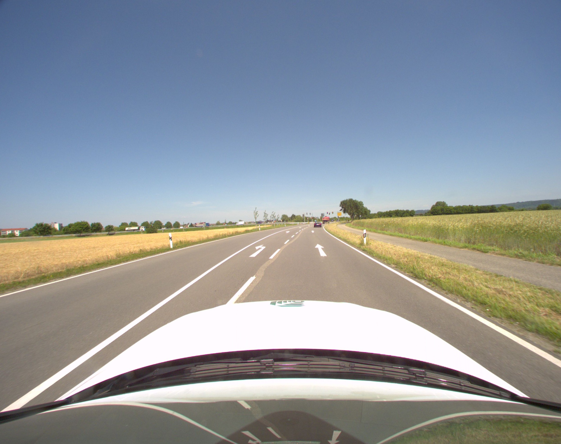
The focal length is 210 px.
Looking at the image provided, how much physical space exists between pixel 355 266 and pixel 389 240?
33.7 feet

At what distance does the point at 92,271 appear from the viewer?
698 cm

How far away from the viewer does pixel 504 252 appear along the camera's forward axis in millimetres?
8527

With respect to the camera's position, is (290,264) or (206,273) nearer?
(206,273)

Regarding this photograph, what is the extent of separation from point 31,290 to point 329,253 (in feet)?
30.7

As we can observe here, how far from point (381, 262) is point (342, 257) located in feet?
5.06

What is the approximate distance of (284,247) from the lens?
11897 millimetres

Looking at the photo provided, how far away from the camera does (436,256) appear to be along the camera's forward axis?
800 centimetres

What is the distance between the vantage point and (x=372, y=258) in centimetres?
812

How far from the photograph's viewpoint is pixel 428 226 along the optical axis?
56.5 ft

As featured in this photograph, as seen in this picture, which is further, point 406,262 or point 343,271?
point 406,262

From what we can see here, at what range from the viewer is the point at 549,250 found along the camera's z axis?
859 centimetres

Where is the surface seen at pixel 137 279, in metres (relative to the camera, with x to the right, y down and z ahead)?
(-4.06, 1.58, 5.79)

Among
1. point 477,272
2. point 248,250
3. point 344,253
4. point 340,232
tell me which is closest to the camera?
point 477,272

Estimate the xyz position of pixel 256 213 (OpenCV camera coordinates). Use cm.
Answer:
(-823, -206, 6147)

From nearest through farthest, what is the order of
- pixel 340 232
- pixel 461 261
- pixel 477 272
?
pixel 477 272
pixel 461 261
pixel 340 232

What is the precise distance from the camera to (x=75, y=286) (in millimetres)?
5284

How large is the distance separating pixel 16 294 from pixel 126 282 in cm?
211

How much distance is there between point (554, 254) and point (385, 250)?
6158 mm

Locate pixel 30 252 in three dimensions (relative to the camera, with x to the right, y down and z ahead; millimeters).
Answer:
(-26368, 3276, 21766)

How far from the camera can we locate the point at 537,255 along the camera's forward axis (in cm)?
756

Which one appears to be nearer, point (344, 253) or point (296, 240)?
point (344, 253)

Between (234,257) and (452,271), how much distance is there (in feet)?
24.4
